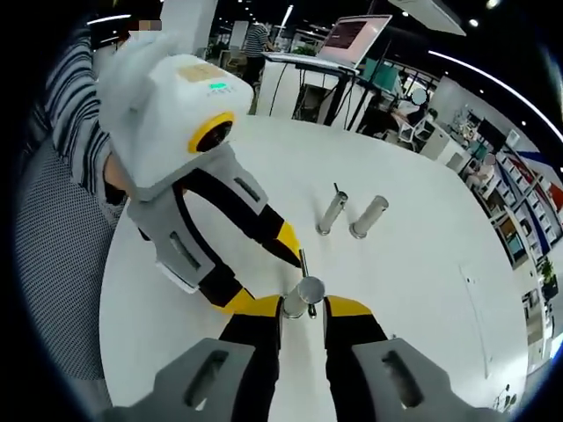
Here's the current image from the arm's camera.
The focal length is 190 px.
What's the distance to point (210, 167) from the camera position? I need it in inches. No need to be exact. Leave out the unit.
5
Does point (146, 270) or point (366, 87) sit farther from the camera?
point (366, 87)
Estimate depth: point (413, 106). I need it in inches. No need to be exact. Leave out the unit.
68
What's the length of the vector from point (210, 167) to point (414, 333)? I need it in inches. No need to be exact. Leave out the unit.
11
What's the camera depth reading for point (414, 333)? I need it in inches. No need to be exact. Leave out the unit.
6
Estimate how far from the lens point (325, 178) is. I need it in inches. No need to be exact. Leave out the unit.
12
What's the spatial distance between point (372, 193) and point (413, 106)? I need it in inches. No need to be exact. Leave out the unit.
96
